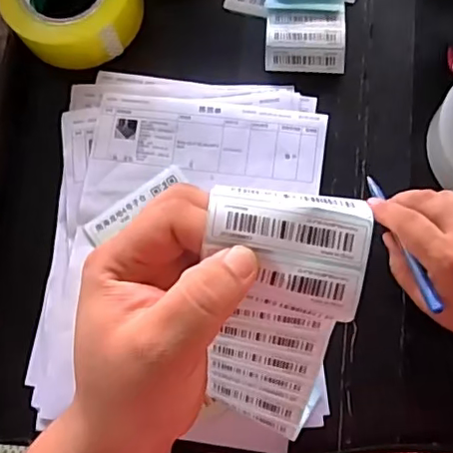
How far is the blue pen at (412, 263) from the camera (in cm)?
42.2
